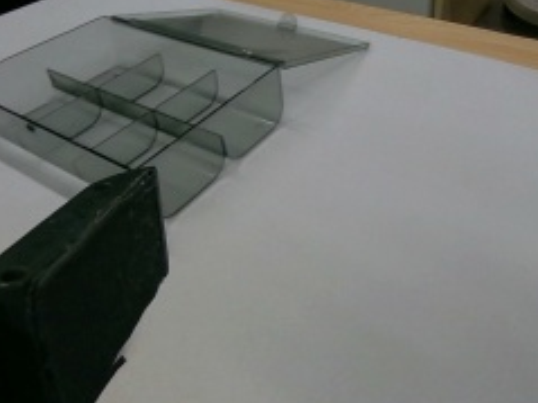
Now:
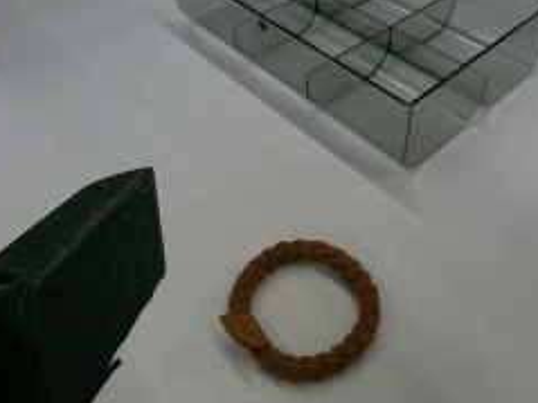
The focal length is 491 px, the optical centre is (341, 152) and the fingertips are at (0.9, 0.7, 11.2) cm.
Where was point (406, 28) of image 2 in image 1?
[170, 108]
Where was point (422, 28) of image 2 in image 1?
[189, 105]
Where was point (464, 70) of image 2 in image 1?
[192, 132]
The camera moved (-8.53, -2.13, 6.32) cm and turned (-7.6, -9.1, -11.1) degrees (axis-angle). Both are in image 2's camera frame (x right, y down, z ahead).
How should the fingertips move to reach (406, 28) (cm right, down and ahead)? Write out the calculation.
In image 1: (170, 108)
Lens distortion: small
With the camera's turn undone = (170, 108) rotated by (7.6, 9.1, 11.1) degrees = (268, 20)
Shift in x = 268 − 406 = -138 px
Pixels from centre = 268 − 341 = -73 px
Depth = (focal length × move right − pixels from centre × move ahead) ÷ shift = (491 × (-8.53) − (-73) × 6.32) ÷ (-138) = (-4188.23 − (-461.36)) ÷ (-138) = -3726.87 ÷ (-138) = 27.0 cm
Right of the camera = (x − centre x) × depth ÷ focal length = (406 − 341) × 27.0 ÷ 491 = 3.6 cm
Down from the camera = (y − centre y) × depth ÷ focal length = (28 − 152) × 27.0 ÷ 491 = -6.8 cm
From the fingertips = (right, down, depth) − fingertips = (3.6, -6.8, 27.0) − (0.9, 0.7, 11.2) = (2.7, -7.5, 15.8) cm
Between the fingers? no
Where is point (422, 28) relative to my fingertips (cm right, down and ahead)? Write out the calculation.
In image 1: (189, 105)
Lens distortion: small
With the camera's turn undone = (189, 105) rotated by (7.6, 9.1, 11.1) degrees = (286, 20)
Shift in x = 286 − 422 = -136 px
Pixels from centre = 286 − 341 = -55 px
Depth = (focal length × move right − pixels from centre × move ahead) ÷ shift = (491 × (-8.53) − (-55) × 6.32) ÷ (-136) = (-4188.23 − (-347.6)) ÷ (-136) = -3840.63 ÷ (-136) = 28.2 cm
Right of the camera = (x − centre x) × depth ÷ focal length = (422 − 341) × 28.2 ÷ 491 = 4.7 cm
Down from the camera = (y − centre y) × depth ÷ focal length = (28 − 152) × 28.2 ÷ 491 = -7.1 cm
From the fingertips = (right, down, depth) − fingertips = (4.7, -7.1, 28.2) − (0.9, 0.7, 11.2) = (3.8, -7.8, 17.0) cm
Between the fingers? no
